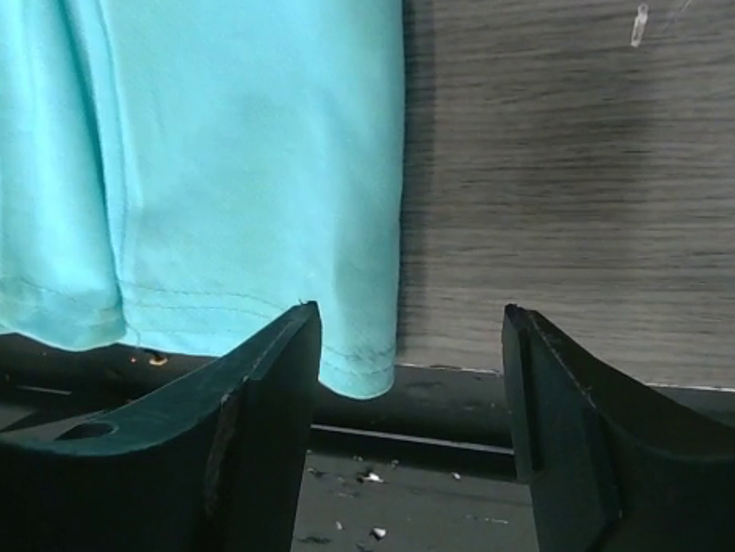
Input: How far off is the shirt @ (199,78) from whoever took this picture?
Output: 166 mm.
Input: What's the camera depth reading for the point at (470,549)?
Output: 225 mm.
Input: Estimate the distance from the camera to the point at (431,78).
Output: 151 mm.
Input: Check the photo: how much farther is the point at (110,401) than the point at (417,514)?
Output: 55 mm.
